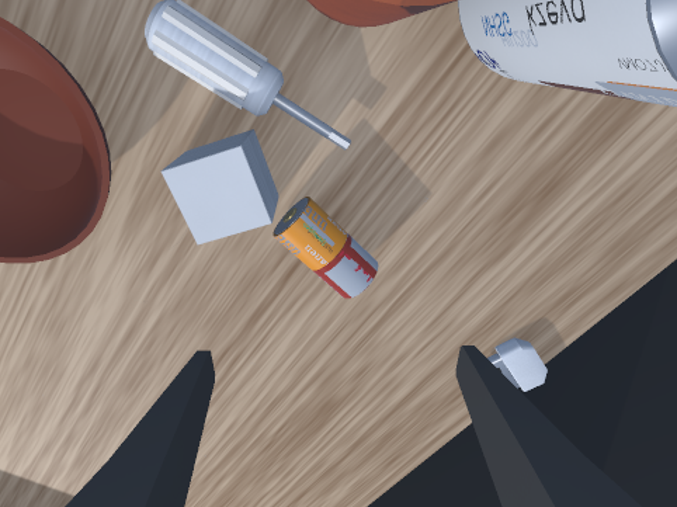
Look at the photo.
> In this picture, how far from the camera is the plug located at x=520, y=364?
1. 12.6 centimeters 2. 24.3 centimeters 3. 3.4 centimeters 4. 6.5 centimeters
2. 24.3 centimeters
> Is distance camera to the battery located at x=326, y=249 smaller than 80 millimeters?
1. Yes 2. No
2. No
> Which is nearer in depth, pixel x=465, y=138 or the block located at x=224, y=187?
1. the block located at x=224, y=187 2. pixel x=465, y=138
1. the block located at x=224, y=187
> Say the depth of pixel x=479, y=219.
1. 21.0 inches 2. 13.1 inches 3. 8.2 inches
3. 8.2 inches
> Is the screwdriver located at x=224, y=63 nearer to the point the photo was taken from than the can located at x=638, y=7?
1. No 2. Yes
1. No
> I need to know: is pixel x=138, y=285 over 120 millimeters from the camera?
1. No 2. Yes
2. Yes
